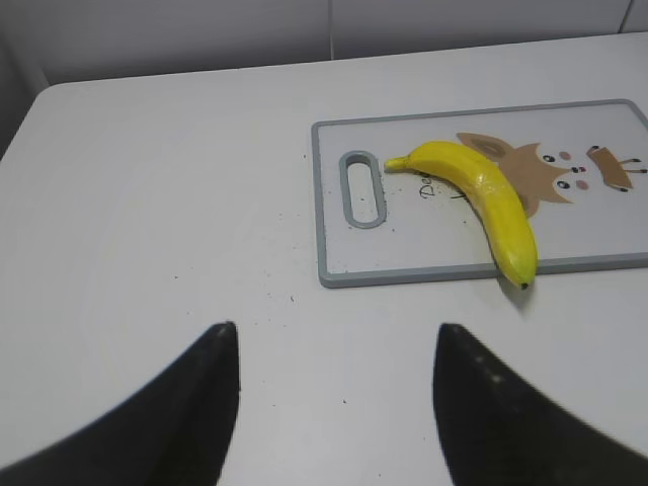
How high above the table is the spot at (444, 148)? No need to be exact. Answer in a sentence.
It's 33 mm up.
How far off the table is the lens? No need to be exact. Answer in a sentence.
It's 351 mm up.
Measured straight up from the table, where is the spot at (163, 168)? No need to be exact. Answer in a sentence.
It's 0 mm up.
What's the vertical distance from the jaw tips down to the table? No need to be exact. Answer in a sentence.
The drop is 240 mm.
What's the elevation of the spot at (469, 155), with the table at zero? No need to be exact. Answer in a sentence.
Its height is 36 mm.
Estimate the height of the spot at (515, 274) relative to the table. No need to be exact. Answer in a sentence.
It's 26 mm up.
